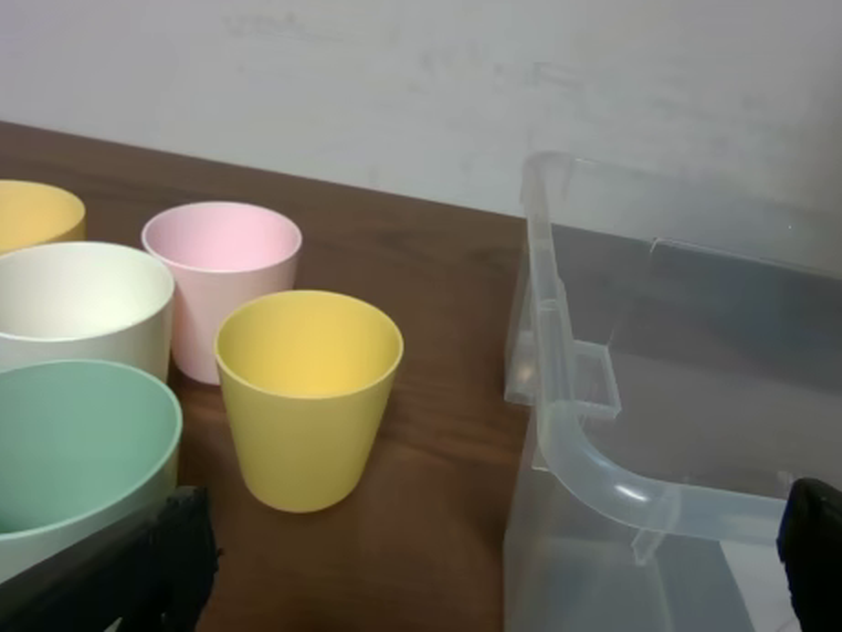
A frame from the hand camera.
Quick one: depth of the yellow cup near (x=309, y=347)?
29.3 cm.

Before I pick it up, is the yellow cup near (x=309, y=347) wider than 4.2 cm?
Yes.

